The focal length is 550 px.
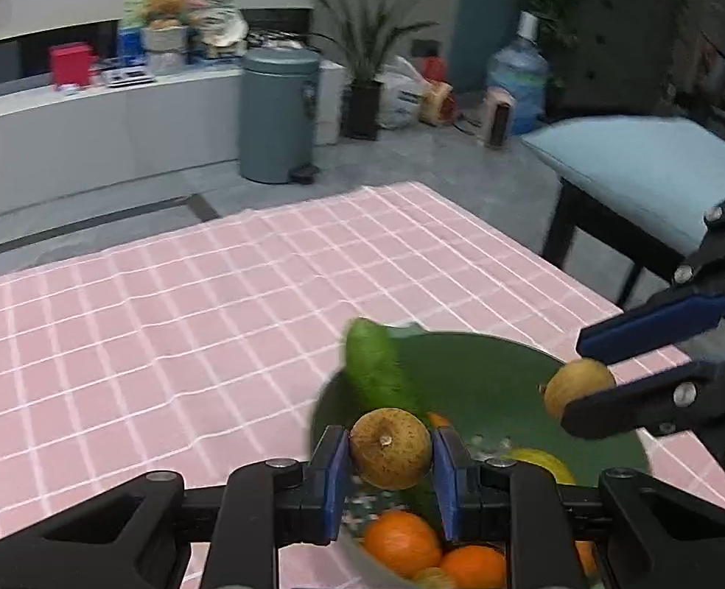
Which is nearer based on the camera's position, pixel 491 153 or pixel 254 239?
pixel 254 239

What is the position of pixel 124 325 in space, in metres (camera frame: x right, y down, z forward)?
(-0.207, 0.025, 0.446)

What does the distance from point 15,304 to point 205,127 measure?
4.300 feet

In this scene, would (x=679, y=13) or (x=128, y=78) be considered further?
(x=679, y=13)

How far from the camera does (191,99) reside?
1.556 m

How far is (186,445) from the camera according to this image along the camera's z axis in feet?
1.155

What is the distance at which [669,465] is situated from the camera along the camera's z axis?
0.369m

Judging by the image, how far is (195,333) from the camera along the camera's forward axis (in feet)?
1.474

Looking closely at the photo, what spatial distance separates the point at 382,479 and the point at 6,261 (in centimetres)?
139.8

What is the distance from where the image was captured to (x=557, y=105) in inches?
99.80

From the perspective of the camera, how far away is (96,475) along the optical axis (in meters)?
0.319

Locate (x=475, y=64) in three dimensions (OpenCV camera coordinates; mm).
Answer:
(537, -1125, 2483)

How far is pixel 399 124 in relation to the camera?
2211mm

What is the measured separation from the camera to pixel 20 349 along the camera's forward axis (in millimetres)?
404

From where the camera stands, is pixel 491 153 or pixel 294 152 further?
pixel 491 153

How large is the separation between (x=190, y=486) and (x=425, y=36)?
2.346 meters

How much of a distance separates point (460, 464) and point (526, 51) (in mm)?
2441
